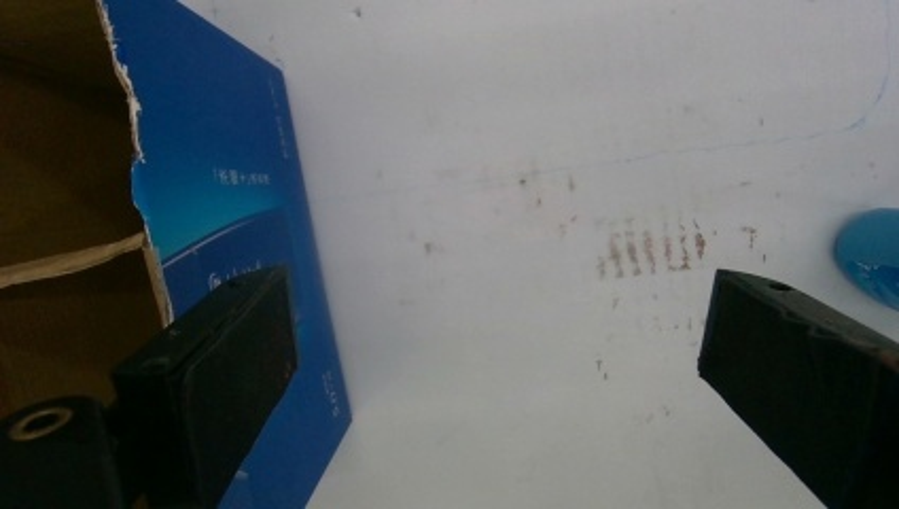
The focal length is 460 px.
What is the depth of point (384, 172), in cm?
30.5
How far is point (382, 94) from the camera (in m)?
0.30
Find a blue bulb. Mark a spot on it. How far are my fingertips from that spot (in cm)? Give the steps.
Where the fingertips would meet: pixel (489, 285), depth ≈ 11.4 cm
Blue bulb: pixel (866, 249), depth ≈ 27.7 cm
Ahead = object depth − fingertip depth = 27.7 − 11.4 = 16.3 cm
Right of the fingertips ≈ 24.3 cm
Down from the fingertips ≈ -1.1 cm
Straight-line distance = √(ahead² + right² + down²) = √(16.3² + 24.3² + (-1.1)²) = 29.3 cm
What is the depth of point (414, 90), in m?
0.30
